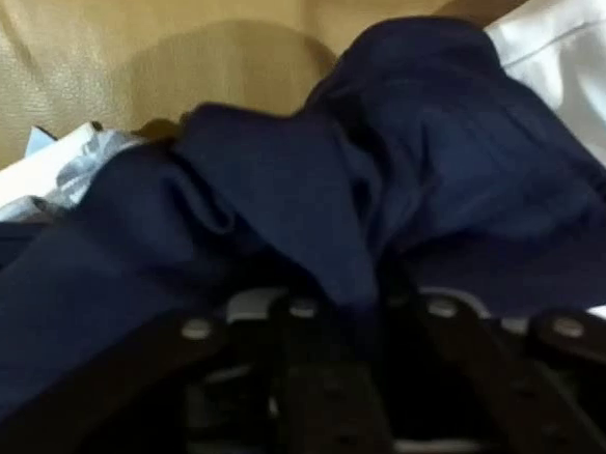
Q1. Checking: how far is the crumpled navy-blue cloth garment @ 107,265 from my camera right now?
A: 0.292m
B: 0.149m
A1. B

Q2. Checking: how far is point 232,306 from my camera right now?
A: 0.134m
B: 0.480m
C: 0.254m
D: 0.909m
A2. A

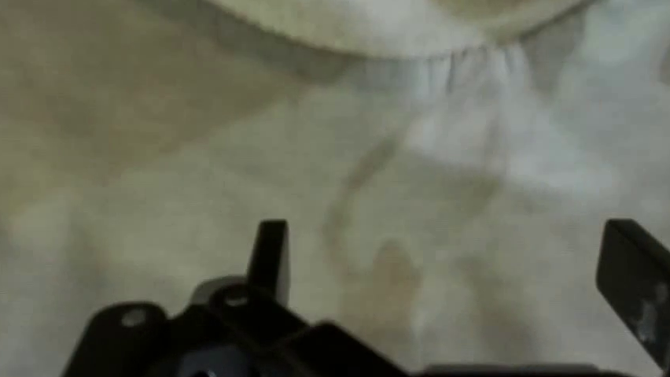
Q3. Checking: how far is point 464,146 from my camera right now?
A: 0.280m
B: 0.542m
A3. A

Q4. Checking: how far is point 489,171 from my camera right now?
A: 0.525m
B: 0.271m
A4. B

